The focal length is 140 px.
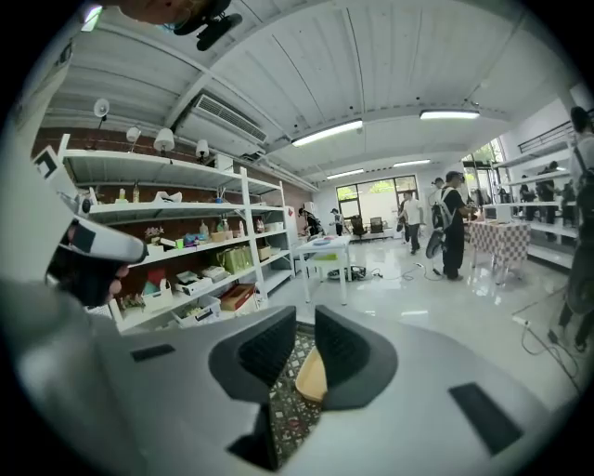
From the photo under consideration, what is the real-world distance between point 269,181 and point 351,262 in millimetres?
2875

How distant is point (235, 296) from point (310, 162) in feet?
13.12

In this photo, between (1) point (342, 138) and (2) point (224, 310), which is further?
(1) point (342, 138)

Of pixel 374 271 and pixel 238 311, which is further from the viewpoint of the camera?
pixel 374 271

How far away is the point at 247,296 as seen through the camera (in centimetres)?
173.6

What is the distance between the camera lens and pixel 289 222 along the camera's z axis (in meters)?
2.91

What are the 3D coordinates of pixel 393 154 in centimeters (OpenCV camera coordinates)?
(264.5, -233.7, 329.3)

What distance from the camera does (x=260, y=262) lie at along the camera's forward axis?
1979 mm

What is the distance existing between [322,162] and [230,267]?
4.01 meters

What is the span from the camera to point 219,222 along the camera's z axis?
6.647 feet

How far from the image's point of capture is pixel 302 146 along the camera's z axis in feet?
9.91

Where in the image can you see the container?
(312, 374)

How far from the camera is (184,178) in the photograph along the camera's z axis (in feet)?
4.24

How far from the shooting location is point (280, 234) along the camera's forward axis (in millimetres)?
2822

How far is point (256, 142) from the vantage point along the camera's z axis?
2.17m

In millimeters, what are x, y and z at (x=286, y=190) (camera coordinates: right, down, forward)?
(-474, -1425, 4242)

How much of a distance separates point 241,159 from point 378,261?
11.887ft

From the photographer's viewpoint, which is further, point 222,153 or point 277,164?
point 277,164
